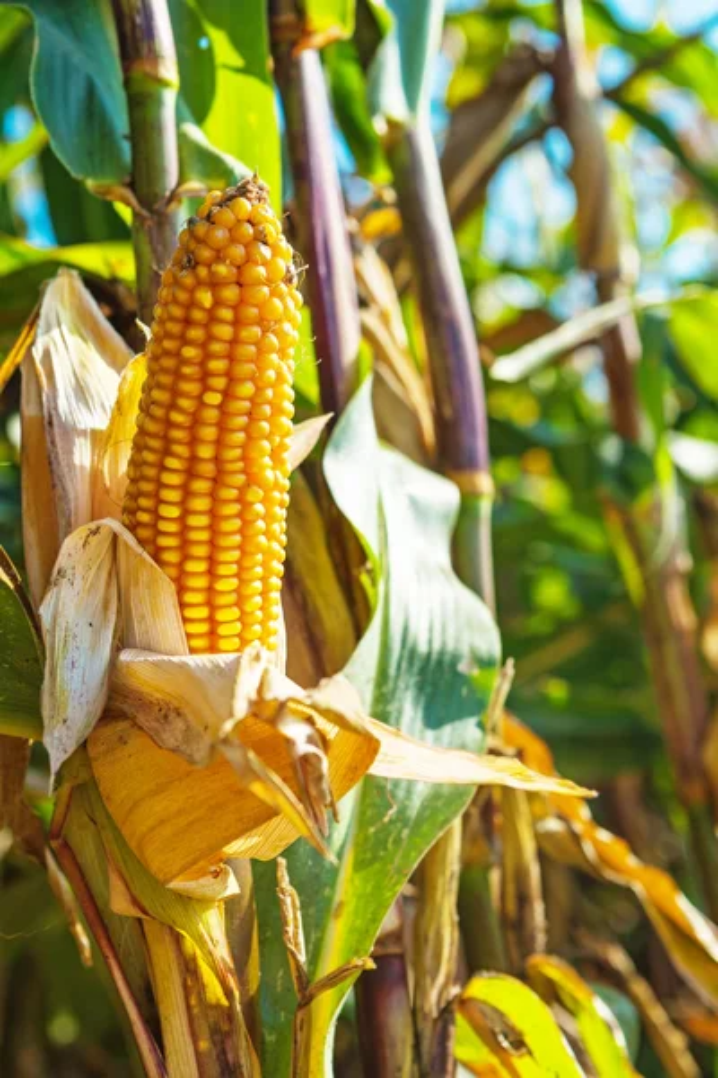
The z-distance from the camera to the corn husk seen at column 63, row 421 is 61.0 cm.
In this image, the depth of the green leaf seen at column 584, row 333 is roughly 93.4 cm.
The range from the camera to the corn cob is 56.1 cm.
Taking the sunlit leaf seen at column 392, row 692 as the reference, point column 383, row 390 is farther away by 15.7 cm.
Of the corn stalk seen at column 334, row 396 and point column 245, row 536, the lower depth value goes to point column 245, row 536.
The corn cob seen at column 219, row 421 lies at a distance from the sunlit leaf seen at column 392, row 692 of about 14.7 cm.
